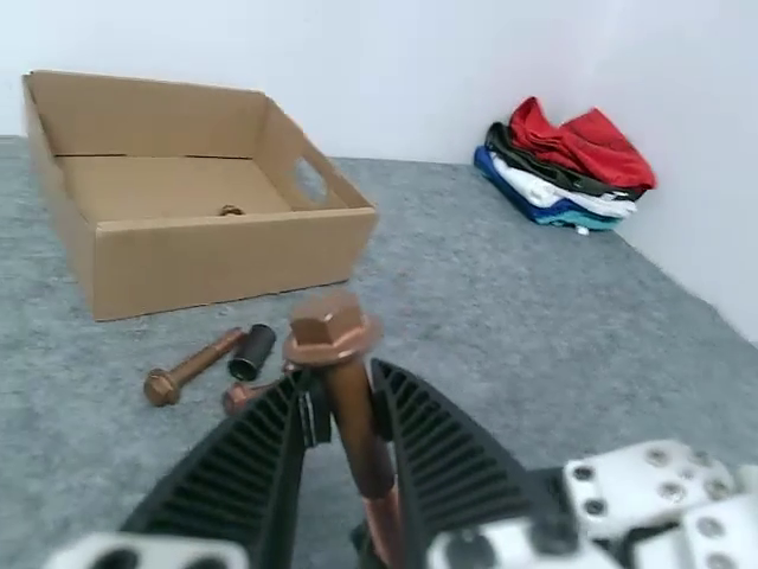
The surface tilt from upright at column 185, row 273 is 1°.
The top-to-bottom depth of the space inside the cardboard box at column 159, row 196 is 6 centimeters.
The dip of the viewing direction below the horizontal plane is 35°.
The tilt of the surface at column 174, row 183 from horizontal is 1°.
